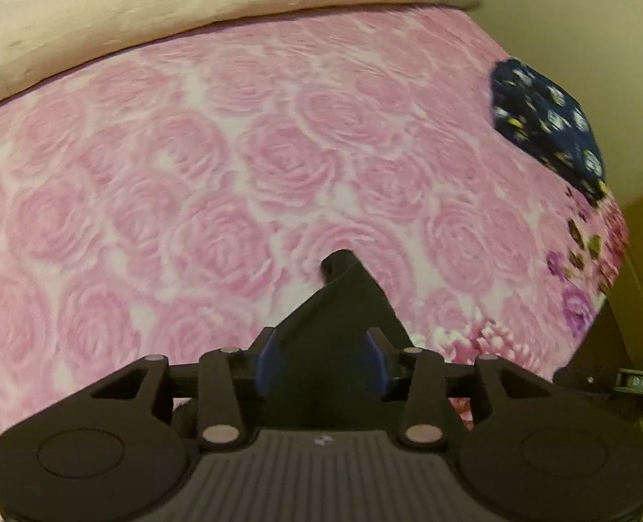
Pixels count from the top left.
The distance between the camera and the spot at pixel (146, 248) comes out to 32.7 cm.
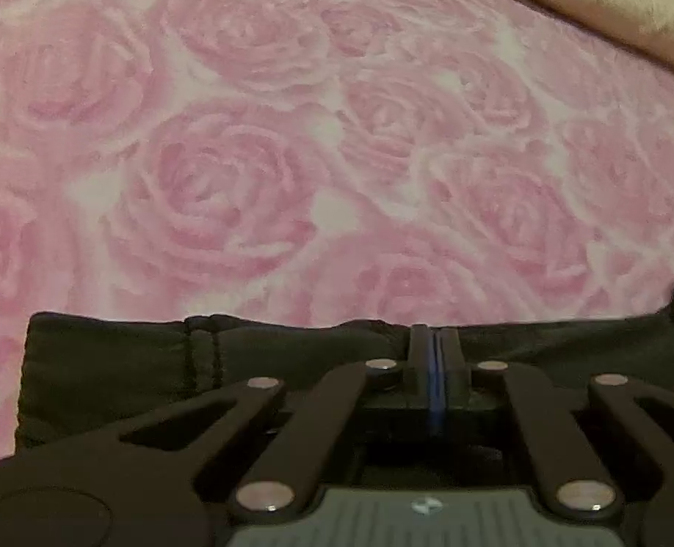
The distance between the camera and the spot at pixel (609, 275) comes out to 29.0 cm.
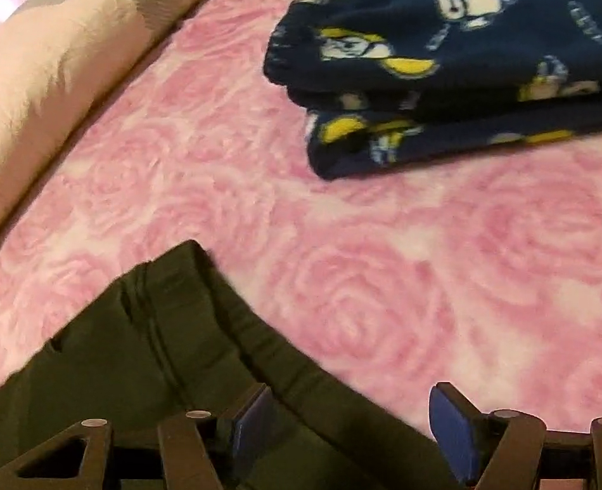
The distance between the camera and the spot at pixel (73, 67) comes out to 50.1 cm.
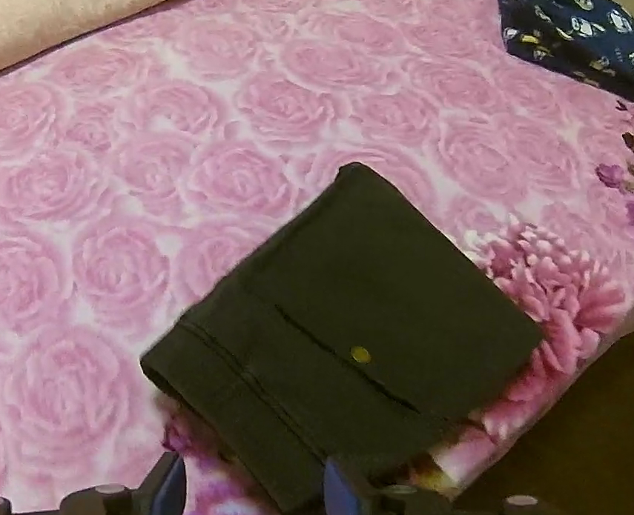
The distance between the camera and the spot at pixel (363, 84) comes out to 72.0 cm.
